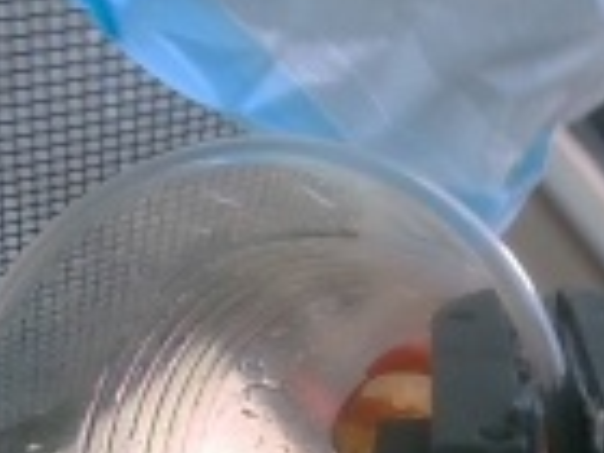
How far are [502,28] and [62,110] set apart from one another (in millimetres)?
95

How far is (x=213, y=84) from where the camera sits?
6.99 inches

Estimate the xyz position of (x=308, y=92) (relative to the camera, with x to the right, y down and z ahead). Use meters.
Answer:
(0.002, -0.026, 0.189)

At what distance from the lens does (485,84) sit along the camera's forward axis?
0.626 feet

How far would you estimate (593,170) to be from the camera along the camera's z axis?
5.056 ft

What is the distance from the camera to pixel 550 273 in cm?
152.1

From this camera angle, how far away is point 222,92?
0.584 ft

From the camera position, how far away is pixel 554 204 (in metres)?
1.51

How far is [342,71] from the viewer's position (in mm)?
188

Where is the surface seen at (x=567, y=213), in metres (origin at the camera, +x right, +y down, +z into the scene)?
(0.435, -0.022, 1.493)

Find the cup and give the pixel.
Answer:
(179,368)

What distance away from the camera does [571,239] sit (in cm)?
150.3
